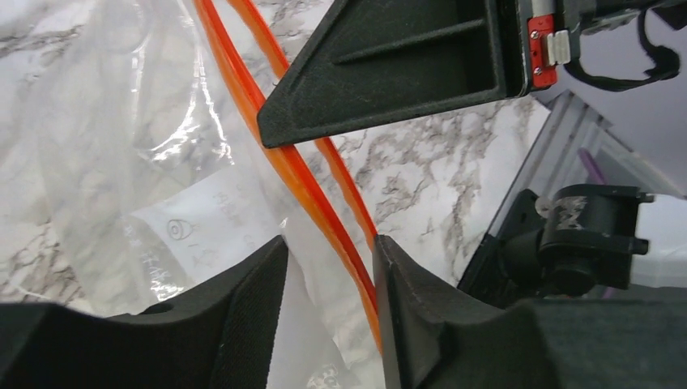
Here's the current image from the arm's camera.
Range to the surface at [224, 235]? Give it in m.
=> 0.331 meters from the camera.
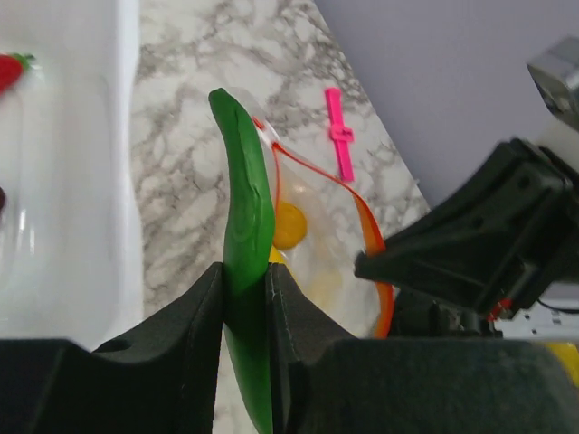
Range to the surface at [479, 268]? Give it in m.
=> 0.250 meters from the camera.
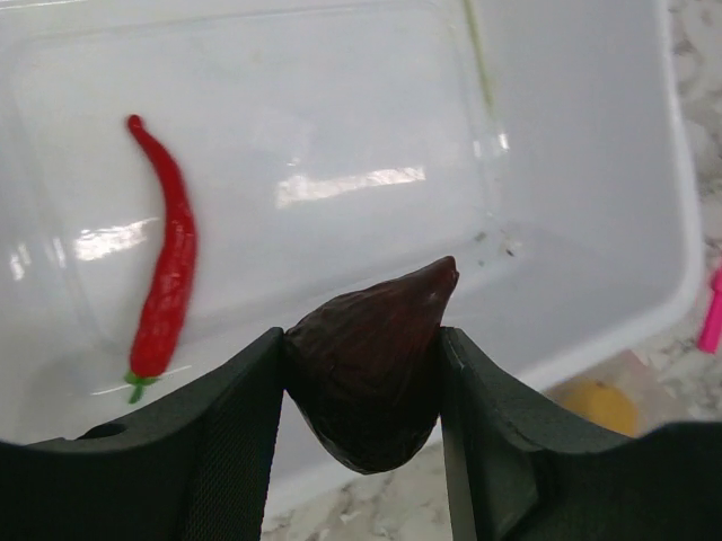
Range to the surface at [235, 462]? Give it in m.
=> 0.089 meters from the camera.
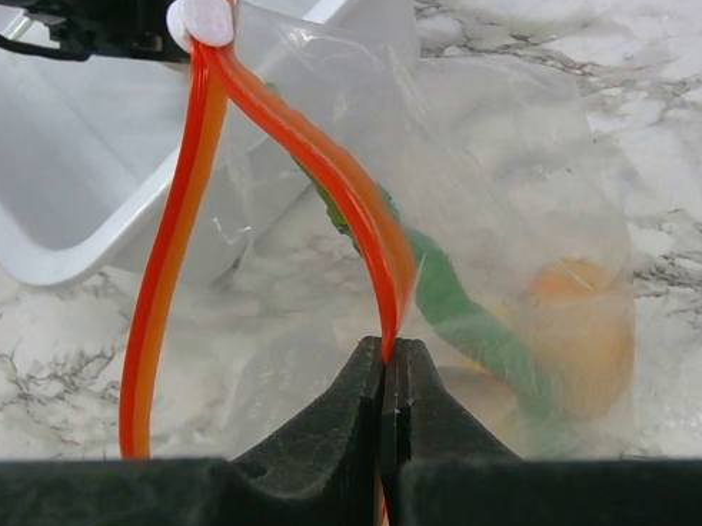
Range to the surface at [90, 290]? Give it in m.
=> 0.520 meters from the camera.
